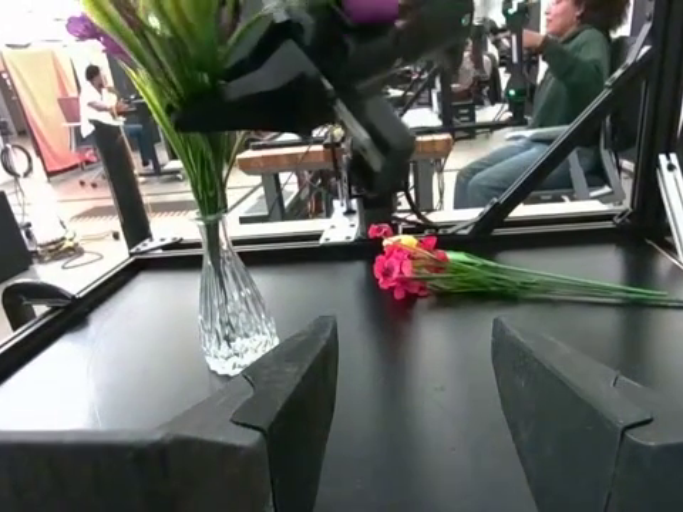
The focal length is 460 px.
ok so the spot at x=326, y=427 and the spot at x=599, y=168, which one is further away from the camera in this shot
the spot at x=599, y=168

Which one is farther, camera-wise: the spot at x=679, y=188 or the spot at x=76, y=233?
the spot at x=76, y=233

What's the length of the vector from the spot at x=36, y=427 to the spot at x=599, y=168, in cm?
~215.4 cm

